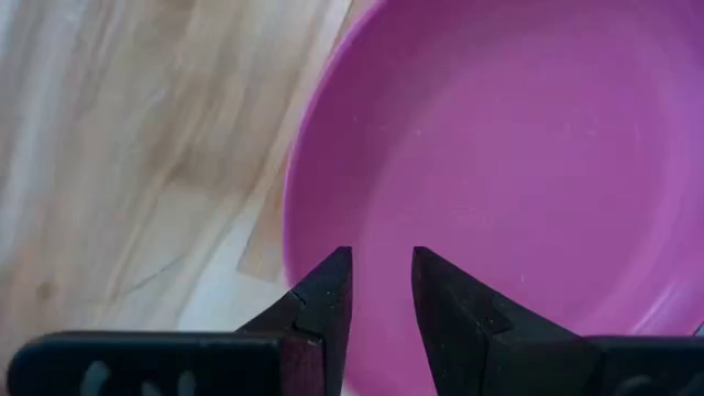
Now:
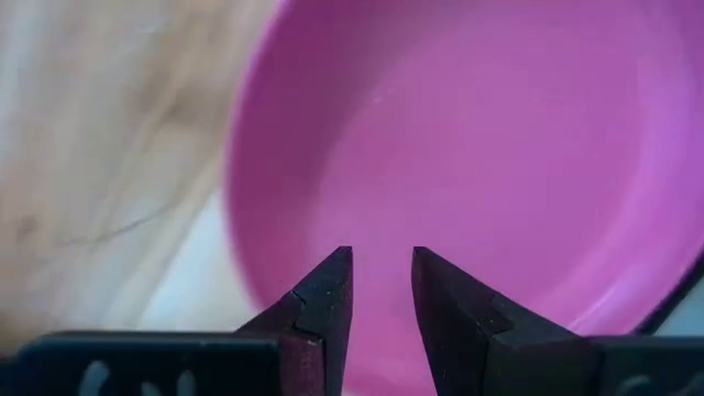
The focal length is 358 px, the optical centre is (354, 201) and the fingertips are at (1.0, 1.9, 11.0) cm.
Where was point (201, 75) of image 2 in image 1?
[200, 139]
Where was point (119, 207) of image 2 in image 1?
[130, 264]
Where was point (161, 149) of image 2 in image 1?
[168, 206]
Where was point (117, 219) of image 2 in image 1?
[128, 277]
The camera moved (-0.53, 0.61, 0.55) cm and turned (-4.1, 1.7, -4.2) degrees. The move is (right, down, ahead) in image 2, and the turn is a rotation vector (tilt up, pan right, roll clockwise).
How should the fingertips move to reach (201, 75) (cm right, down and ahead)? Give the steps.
Same point in image 1: (200, 139)
Lens distortion: small
Without the rotation = (200, 139) rotated by (4.1, -1.7, 4.2) degrees = (191, 99)
Disparity in y = 99 - 75 = 24 px
Pixels from centre = 99 - 201 = -102 px
Depth = (focal length * move down - pixels from centre * move ahead) / disparity = (358 * 0.61 - (-102) * 0.55) / 24 = (218.38 - (-56.1)) / 24 = 274.48 / 24 = 11.4 cm
Right of the camera = (x - centre x) * depth / focal length = (201 - 354) * 11.4 / 358 = -4.9 cm
Down from the camera = (y - centre y) * depth / focal length = (75 - 201) * 11.4 / 358 = -4.0 cm
From the fingertips = (right, down, depth) - fingertips = (-4.9, -4.0, 11.4) - (1.0, 1.9, 11.0) = (-5.9, -5.9, 0.4) cm
Between the fingers? no
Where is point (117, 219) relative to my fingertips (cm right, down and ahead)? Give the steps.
Same point in image 1: (128, 277)
Lens distortion: small
Without the rotation = (128, 277) rotated by (4.1, -1.7, 4.2) degrees = (111, 235)
Disparity in y = 235 - 219 = 16 px
Pixels from centre = 235 - 201 = 34 px
Depth = (focal length * move down - pixels from centre * move ahead) / disparity = (358 * 0.61 - 34 * 0.55) / 16 = (218.38 - 18.7) / 16 = 199.68 / 16 = 12.5 cm
Right of the camera = (x - centre x) * depth / focal length = (117 - 354) * 12.5 / 358 = -8.3 cm
Down from the camera = (y - centre y) * depth / focal length = (219 - 201) * 12.5 / 358 = 0.6 cm
From the fingertips = (right, down, depth) - fingertips = (-8.3, 0.6, 12.5) - (1.0, 1.9, 11.0) = (-9.3, -1.3, 1.5) cm
Between the fingers? no
